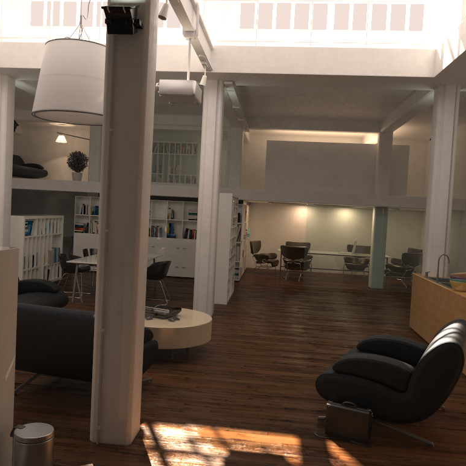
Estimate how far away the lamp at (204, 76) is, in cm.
1011.1
